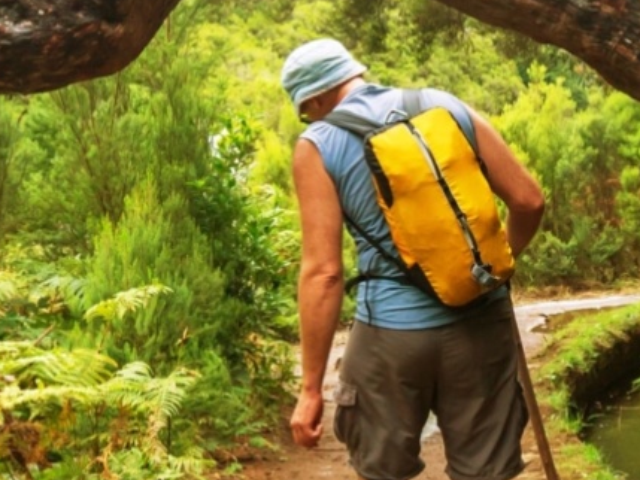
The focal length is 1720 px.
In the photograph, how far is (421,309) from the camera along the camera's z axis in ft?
16.2

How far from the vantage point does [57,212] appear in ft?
34.0

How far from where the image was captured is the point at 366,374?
5.05m

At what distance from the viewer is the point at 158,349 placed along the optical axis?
29.9 feet

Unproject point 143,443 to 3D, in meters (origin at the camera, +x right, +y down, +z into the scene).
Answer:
(-0.79, 0.90, 7.58)

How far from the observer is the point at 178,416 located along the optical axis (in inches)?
336

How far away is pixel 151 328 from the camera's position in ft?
30.0

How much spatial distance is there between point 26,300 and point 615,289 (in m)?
10.3

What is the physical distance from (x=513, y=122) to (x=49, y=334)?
12992 mm

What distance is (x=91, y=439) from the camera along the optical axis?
7.40m

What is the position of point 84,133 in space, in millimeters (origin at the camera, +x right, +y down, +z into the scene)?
(-1385, -624, 9962)

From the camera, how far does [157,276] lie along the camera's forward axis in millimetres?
9256

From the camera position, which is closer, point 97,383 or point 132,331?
point 97,383

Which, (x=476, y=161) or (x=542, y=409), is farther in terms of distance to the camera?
(x=542, y=409)

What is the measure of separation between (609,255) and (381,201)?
14.2 metres

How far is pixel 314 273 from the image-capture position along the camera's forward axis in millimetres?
4845

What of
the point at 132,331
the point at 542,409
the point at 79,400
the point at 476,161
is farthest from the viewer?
the point at 542,409

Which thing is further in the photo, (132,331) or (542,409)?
(542,409)

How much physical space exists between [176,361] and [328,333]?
450 centimetres

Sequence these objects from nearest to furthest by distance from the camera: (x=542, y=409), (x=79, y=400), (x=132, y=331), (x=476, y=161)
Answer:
(x=476, y=161) → (x=79, y=400) → (x=132, y=331) → (x=542, y=409)

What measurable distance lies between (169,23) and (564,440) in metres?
3.33

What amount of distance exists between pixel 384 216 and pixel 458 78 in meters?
20.1

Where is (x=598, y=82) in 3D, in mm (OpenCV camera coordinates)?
(2984, -1706, 19019)
